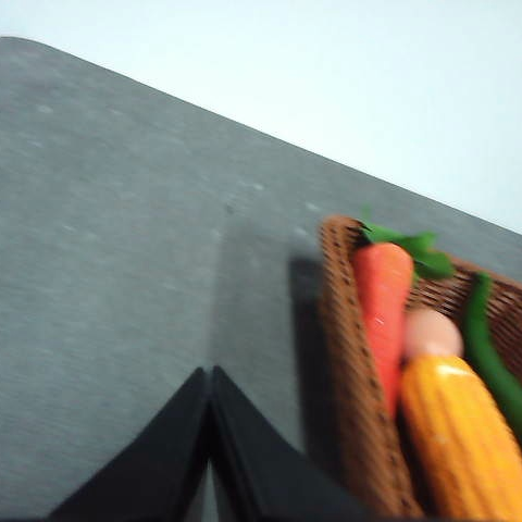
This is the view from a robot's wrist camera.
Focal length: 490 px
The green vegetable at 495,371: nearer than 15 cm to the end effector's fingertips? Nope.
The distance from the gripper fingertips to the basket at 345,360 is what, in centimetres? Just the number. 15.6
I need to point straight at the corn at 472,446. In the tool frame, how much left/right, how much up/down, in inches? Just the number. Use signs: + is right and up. +5.1, -4.0
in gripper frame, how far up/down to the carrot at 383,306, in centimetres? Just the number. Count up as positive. -7.2
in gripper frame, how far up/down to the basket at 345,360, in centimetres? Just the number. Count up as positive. -6.9
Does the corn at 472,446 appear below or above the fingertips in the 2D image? Below.
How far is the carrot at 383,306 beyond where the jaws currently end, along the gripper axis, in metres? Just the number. 0.193
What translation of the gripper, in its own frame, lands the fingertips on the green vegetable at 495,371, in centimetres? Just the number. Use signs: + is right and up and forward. +19.9, -12.3, +19.4
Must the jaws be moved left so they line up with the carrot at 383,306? Nope.
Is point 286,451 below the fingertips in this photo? Yep.
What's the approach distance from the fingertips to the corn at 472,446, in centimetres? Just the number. 9.4
